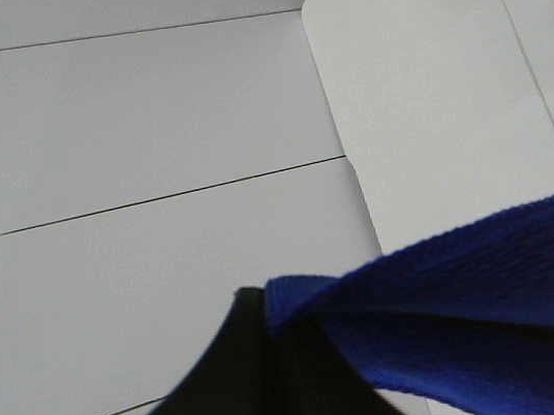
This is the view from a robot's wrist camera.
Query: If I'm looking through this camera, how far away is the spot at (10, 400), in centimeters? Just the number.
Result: 94.0
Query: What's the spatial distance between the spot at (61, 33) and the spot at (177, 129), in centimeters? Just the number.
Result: 32.8
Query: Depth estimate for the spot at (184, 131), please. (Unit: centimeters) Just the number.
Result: 113.3
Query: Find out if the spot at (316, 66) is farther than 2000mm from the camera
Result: no
